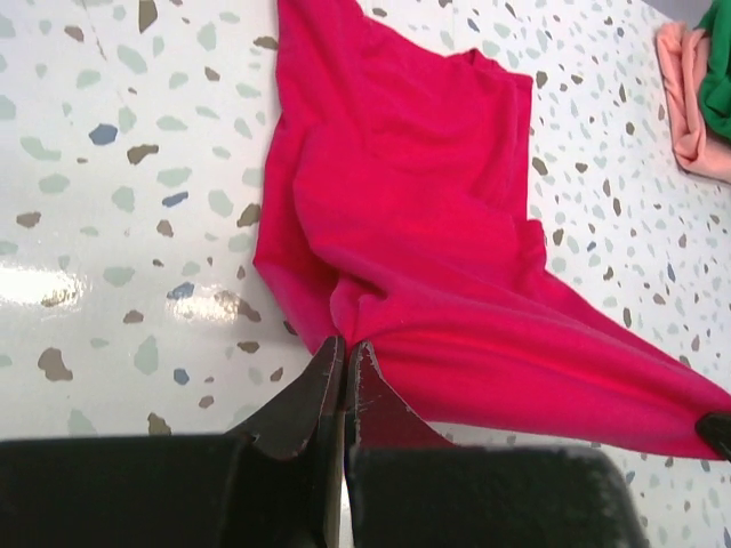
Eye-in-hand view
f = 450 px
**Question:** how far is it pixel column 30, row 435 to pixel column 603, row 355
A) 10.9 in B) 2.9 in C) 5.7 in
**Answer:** A

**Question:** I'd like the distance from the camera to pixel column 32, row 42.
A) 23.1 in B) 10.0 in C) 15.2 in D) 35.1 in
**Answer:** B

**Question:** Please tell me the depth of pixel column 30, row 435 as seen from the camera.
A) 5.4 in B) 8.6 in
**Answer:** B

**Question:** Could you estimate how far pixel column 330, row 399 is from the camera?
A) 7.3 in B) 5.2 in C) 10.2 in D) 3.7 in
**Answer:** D

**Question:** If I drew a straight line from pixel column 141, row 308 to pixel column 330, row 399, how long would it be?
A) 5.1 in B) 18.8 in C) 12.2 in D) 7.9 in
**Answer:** D

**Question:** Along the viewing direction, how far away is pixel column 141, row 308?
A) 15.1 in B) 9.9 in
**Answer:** B

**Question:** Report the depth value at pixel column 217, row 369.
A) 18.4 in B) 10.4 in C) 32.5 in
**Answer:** B

